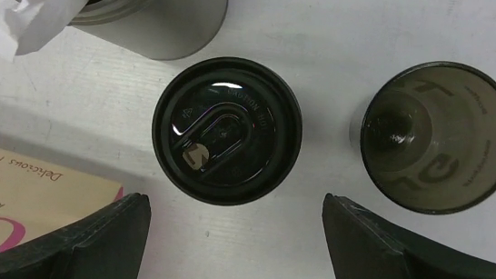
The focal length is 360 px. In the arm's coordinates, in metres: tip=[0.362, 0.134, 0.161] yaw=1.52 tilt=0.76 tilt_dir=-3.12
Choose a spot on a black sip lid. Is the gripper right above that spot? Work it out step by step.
Black sip lid: pixel (227, 121)
Spot straight below the gripper: (237, 165)
Error right in the picture ≈ -0.006 m
Error up in the picture ≈ 0.025 m
Picture right, in the arm's axes = (cos(yaw), sin(yaw)) = (cos(1.52), sin(1.52)) = (0.051, 0.999)
Picture up, in the arm's axes = (-sin(yaw), cos(yaw)) = (-0.999, 0.051)
Move = error right × picture right + error up × picture up = -0.006 × (0.051, 0.999) + 0.025 × (-0.999, 0.051) = (-0.025, -0.005) m
New position = tip + move = (0.362, 0.134) + (-0.025, -0.005) = (0.337, 0.129) m
Length of the move = √((-0.025)² + (-0.005)²) = 0.025 m
Lined up (within 0.02 m)? 0.025 ≥ 0.02, so no
